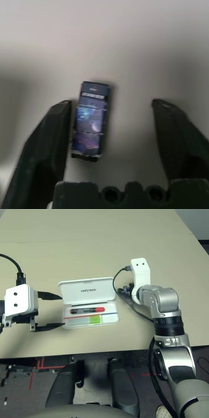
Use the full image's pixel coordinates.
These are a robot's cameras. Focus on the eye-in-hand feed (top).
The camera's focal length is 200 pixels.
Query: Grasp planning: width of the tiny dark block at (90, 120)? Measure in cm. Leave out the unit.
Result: 1.8
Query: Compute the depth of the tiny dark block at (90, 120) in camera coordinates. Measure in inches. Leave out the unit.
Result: 4.4
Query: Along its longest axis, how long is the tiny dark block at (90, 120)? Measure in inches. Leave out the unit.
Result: 1.6
